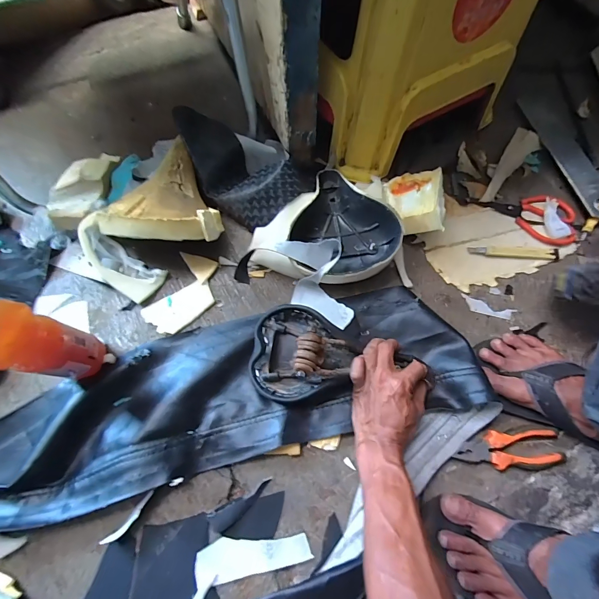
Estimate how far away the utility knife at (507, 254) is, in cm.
58.8
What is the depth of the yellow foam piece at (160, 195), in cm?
52.9
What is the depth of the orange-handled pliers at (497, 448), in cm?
47.8
